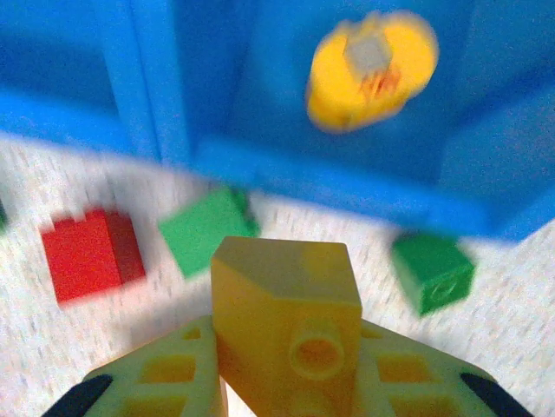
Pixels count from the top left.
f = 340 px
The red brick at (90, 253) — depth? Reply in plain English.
It's 16.0 cm away.
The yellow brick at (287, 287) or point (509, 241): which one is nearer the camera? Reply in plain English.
The yellow brick at (287, 287) is nearer.
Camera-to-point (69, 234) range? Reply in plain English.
Point (69, 234) sits about 16.0 cm away.
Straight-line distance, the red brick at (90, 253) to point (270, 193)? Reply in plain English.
Best guess: 9.0 cm.
